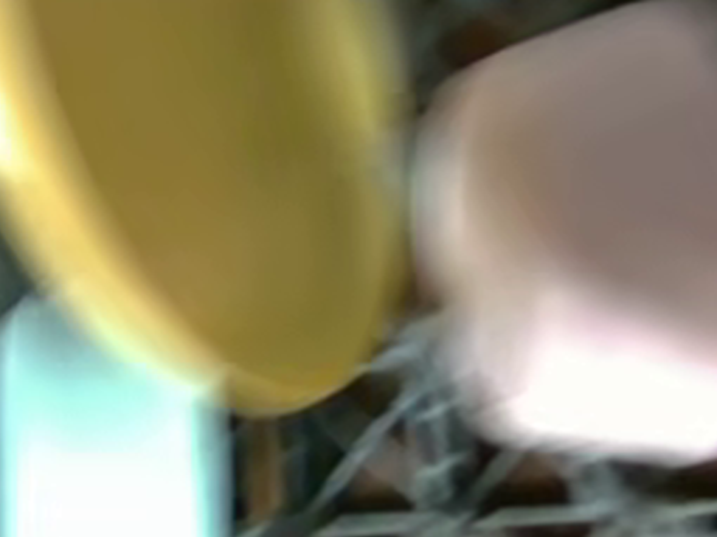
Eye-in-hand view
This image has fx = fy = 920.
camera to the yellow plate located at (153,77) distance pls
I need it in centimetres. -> 20.9
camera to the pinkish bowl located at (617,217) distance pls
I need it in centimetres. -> 19.9
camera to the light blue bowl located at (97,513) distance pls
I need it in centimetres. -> 22.4
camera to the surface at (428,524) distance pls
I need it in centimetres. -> 30.6
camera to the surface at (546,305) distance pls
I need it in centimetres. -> 20.3
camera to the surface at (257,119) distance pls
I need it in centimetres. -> 24.5
